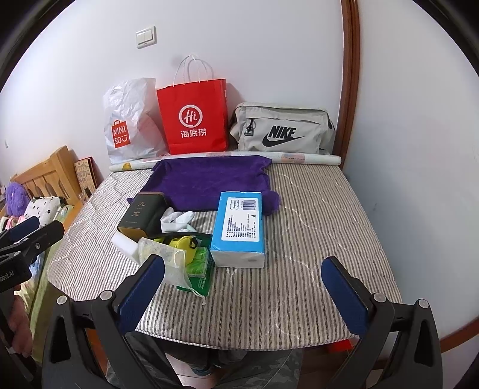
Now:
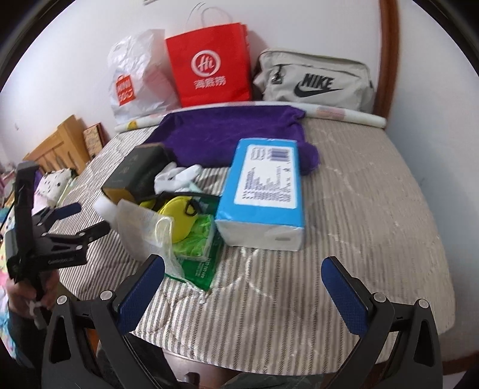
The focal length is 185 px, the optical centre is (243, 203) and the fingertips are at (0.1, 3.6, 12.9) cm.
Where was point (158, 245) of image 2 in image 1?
[176, 268]
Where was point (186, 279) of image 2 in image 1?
[193, 289]
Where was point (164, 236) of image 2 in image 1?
[180, 262]
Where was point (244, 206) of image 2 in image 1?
[228, 241]
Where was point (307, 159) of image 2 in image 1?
[270, 204]
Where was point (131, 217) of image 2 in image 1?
[152, 250]
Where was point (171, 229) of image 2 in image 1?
[184, 257]
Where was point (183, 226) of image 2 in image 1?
[189, 255]
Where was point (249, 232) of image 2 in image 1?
[231, 257]
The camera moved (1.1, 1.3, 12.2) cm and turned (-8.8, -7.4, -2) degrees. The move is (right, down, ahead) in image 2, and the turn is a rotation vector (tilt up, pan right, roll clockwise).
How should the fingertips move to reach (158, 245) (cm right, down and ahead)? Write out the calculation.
Same point in image 1: (176, 268)
Lens distortion: small
With the camera's turn undone = (176, 268) rotated by (8.8, 7.4, 2) degrees = (202, 234)
Disparity in x = 202 - 158 = 44 px
Pixels from centre = 202 - 243 = -41 px
Depth = (focal length × move right - pixels from centre × move ahead) / disparity = (185 × 1.1 - (-41) × 12.2) / 44 = (203.5 - (-500.2)) / 44 = 703.7 / 44 = 16.0 cm
Right of the camera ≈ -8.1 cm
Down from the camera ≈ 4.0 cm
Offset = (right, down, depth) - fingertips = (-8.1, 4.0, 16.0) - (0.1, 3.6, 12.9) = (-8.2, 0.4, 3.1) cm
Between the fingers? no
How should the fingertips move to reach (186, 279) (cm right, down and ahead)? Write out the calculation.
Same point in image 1: (193, 289)
Lens distortion: too large to triangulate
Depth by eye ≈ 18.4 cm
Right of the camera ≈ -6.3 cm
Down from the camera ≈ 8.4 cm
Offset = (right, down, depth) - fingertips = (-6.3, 8.4, 18.4) - (0.1, 3.6, 12.9) = (-6.4, 4.8, 5.5) cm
Between the fingers? no
